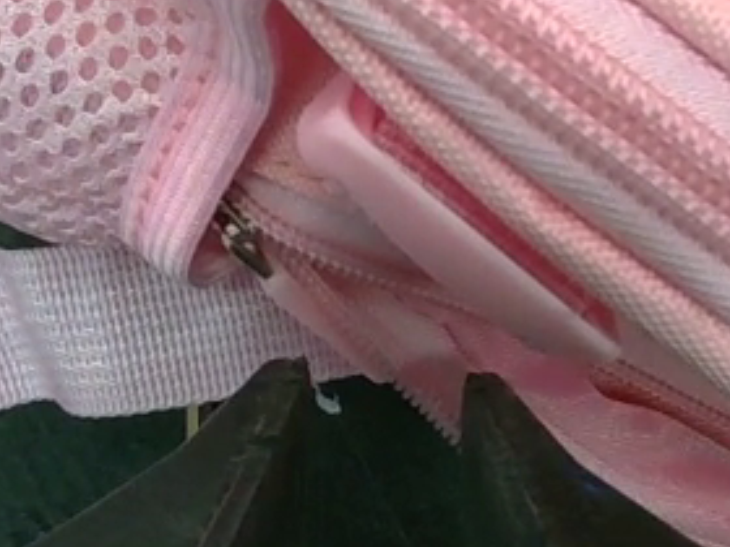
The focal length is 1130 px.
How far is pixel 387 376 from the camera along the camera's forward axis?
0.519 feet

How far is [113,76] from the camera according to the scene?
115mm

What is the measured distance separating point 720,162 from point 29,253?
4.43 inches

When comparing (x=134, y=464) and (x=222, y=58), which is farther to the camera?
(x=134, y=464)

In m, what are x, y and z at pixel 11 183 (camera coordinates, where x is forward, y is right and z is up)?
(0.123, -0.038, 0.010)

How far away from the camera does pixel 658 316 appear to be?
0.089 meters

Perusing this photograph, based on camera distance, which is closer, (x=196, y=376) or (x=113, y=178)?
(x=113, y=178)

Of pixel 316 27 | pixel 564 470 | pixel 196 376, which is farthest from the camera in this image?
pixel 196 376

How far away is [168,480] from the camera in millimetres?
102

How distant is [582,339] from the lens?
9.6 centimetres

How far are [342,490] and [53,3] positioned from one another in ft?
0.306

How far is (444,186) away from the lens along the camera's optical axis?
0.090 meters

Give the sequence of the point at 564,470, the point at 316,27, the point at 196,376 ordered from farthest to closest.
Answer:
the point at 196,376 > the point at 564,470 > the point at 316,27

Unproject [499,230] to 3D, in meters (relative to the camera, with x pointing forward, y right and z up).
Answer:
(0.092, 0.011, 0.004)

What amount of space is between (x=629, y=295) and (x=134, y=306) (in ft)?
0.300

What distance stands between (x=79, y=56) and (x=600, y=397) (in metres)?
0.075

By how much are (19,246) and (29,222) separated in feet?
0.162

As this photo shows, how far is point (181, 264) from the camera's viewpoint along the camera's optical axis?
124 mm

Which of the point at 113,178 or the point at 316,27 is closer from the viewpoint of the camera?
the point at 316,27

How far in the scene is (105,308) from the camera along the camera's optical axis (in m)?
0.164

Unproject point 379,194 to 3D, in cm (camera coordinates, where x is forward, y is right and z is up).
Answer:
(9.1, 0.1, 0.6)

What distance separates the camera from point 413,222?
3.64 inches

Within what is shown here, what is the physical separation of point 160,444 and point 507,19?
0.386 ft
